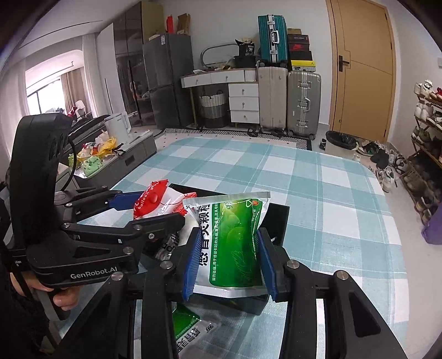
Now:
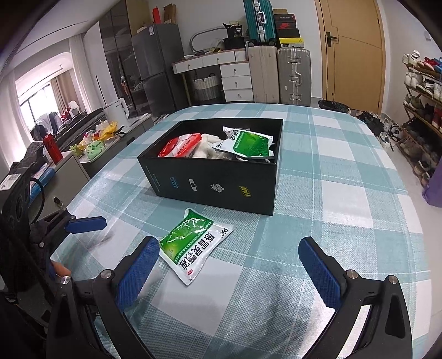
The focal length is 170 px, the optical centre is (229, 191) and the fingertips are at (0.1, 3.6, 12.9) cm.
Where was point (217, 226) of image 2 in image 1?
[202, 322]
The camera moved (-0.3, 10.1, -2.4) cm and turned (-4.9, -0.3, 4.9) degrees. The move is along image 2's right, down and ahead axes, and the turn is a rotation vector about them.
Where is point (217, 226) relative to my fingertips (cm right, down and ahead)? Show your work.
Same point in image 1: (202, 322)
Lens distortion: too large to triangulate
Depth by eye ≈ 18.8 cm
Right of the camera = (x − centre x) × depth ÷ focal length = (217 − 229) × 18.8 ÷ 170 = -1.3 cm
Down from the camera = (y − centre y) × depth ÷ focal length = (226 − 191) × 18.8 ÷ 170 = 3.9 cm
From the fingertips = (right, down, depth) − fingertips = (-1.3, 3.9, 18.8) − (0.1, 3.6, 12.9) = (-1.4, 0.3, 5.9) cm
Between the fingers? no
